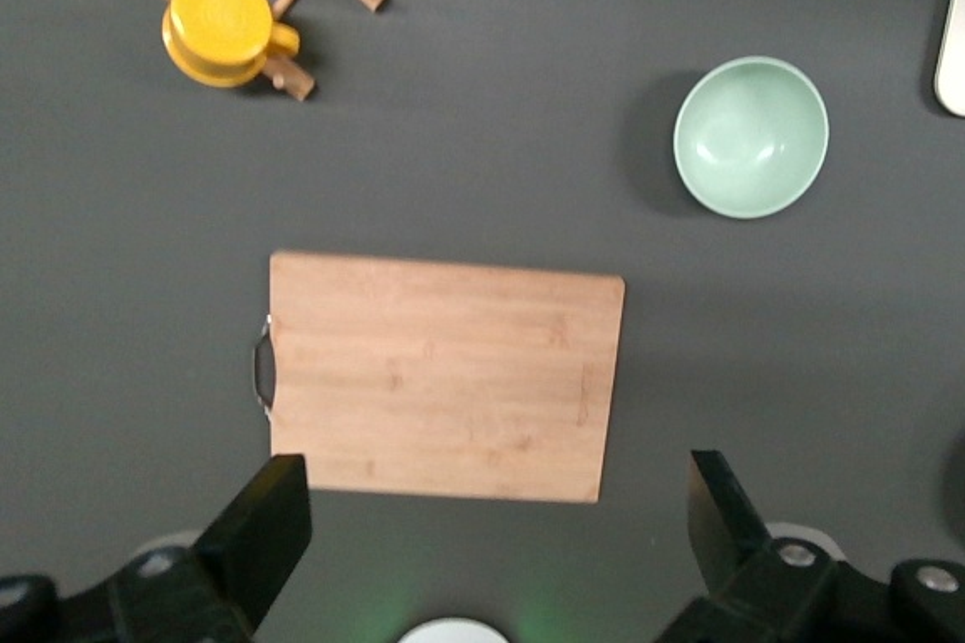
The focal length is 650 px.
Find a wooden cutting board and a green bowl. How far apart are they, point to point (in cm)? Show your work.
Wooden cutting board: at (433, 379), depth ~ 62.8 cm
Green bowl: at (749, 131), depth ~ 59.4 cm
Offset across the image ~ 37.7 cm
Depth offset = 62.8 - 59.4 = 3.4 cm
Straight-line distance = sqrt(offset across the image**2 + depth offset**2) = sqrt(37.7**2 + 3.4**2) = 37.9 cm
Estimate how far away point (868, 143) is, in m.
0.613
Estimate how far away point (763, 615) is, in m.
0.085
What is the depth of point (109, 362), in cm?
62.1
